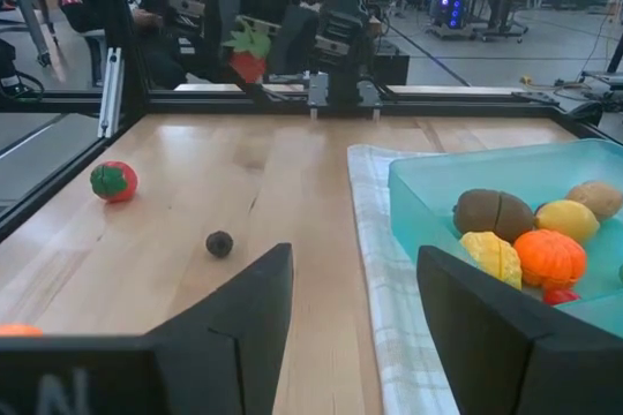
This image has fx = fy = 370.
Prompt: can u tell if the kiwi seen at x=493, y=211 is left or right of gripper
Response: Right

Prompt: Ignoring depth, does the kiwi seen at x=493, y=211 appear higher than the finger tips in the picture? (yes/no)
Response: Yes

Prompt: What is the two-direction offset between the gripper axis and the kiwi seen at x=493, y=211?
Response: 139 millimetres to the right and 63 millimetres down

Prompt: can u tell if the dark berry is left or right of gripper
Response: Left

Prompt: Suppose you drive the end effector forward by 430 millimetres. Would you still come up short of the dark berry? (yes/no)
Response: No

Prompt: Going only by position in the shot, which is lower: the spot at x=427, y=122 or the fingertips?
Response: The fingertips

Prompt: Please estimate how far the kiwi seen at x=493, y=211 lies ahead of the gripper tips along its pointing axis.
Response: 201 millimetres

